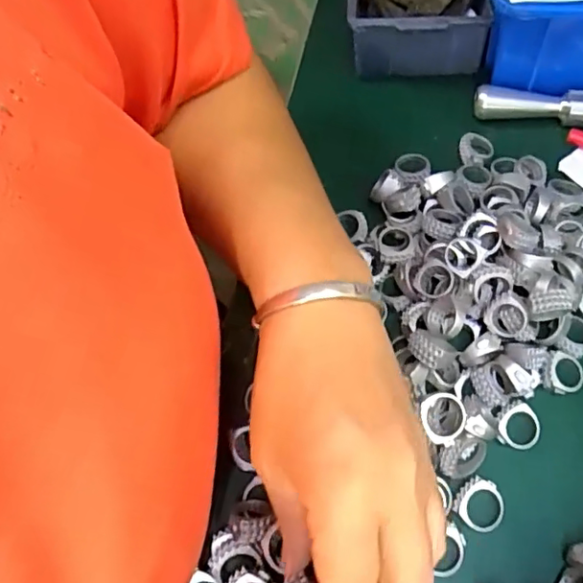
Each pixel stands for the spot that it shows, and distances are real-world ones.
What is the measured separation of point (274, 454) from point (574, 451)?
0.571ft

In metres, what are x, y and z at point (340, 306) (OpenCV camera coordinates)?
(0.021, 0.006, 0.223)

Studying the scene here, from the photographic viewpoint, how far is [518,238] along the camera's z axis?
11.53 inches

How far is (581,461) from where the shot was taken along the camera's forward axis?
279 mm

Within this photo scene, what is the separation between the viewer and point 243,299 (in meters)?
0.309

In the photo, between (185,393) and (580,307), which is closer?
(185,393)

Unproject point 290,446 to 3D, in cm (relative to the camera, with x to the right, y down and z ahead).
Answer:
(0.1, 5.4, 19.9)

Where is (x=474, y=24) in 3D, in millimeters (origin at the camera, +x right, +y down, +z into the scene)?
(118, -171, 342)

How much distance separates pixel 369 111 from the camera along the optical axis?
0.389m

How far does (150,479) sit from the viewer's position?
218 millimetres

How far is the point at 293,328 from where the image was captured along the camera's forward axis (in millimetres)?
218

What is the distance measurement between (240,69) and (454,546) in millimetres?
253

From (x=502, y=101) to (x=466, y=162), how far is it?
5.0 centimetres

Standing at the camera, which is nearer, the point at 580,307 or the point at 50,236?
the point at 50,236

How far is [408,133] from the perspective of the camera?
0.376 metres

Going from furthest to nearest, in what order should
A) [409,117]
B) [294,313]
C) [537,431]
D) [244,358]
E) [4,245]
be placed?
1. [409,117]
2. [244,358]
3. [537,431]
4. [294,313]
5. [4,245]

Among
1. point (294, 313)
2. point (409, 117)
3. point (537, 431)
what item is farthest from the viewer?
point (409, 117)

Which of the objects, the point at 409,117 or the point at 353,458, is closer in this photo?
the point at 353,458

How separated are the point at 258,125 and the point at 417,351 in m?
0.136

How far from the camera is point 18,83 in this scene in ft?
0.485

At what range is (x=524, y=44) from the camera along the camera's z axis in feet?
1.096

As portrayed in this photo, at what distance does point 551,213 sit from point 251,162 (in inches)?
7.24

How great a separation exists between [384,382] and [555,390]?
129 millimetres
